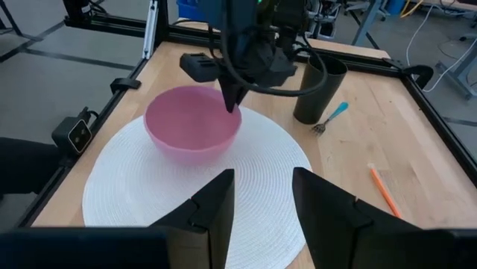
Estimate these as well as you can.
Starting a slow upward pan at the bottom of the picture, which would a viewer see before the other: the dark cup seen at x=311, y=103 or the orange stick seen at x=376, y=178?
The orange stick
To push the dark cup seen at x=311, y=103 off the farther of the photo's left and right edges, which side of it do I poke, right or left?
Right
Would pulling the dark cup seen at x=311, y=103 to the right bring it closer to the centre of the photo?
No
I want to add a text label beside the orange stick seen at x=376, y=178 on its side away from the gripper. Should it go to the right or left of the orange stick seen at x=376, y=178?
Right
